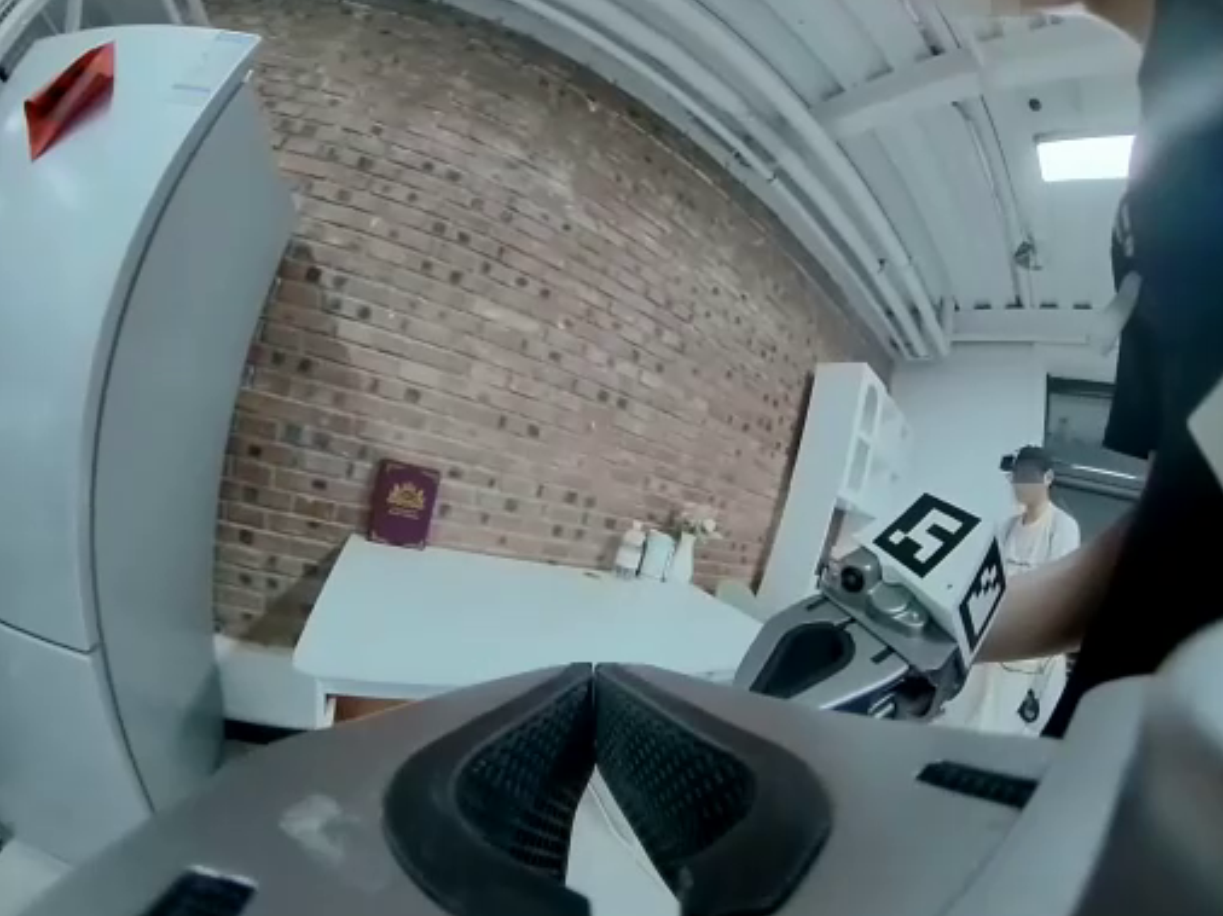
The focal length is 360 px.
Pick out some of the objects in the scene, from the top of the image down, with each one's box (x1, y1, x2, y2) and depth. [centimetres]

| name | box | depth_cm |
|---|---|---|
| white shelf unit | [757, 363, 909, 614] | 145.2 |
| dark red book | [370, 459, 440, 549] | 90.1 |
| white bottle | [614, 520, 645, 580] | 123.1 |
| white bottle | [641, 529, 674, 580] | 127.3 |
| flower vase | [665, 532, 699, 585] | 131.4 |

